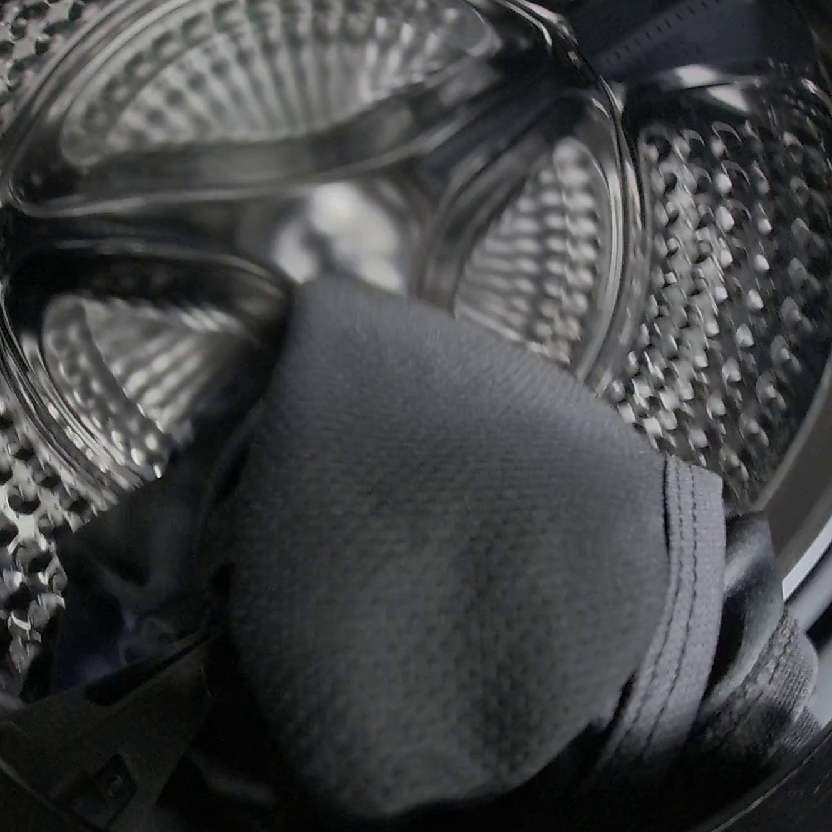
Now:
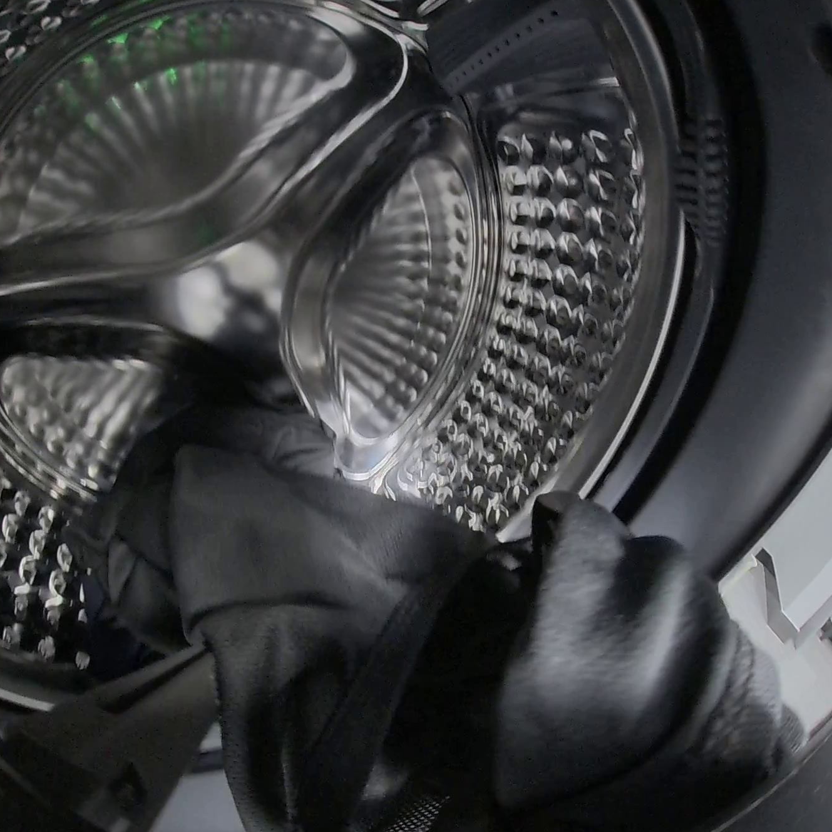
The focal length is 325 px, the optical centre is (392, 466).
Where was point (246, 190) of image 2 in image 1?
[383, 114]
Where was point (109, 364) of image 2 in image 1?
[175, 312]
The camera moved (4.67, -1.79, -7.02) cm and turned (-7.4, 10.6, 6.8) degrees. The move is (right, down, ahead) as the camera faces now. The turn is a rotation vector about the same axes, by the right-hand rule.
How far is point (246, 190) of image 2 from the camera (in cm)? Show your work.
Same point in image 1: (383, 114)
Lens distortion: too large to triangulate
Estimated depth ~ 15.7 cm
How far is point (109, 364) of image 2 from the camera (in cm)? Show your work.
Same point in image 1: (175, 312)
Lens distortion: too large to triangulate
Estimated depth ~ 20.0 cm
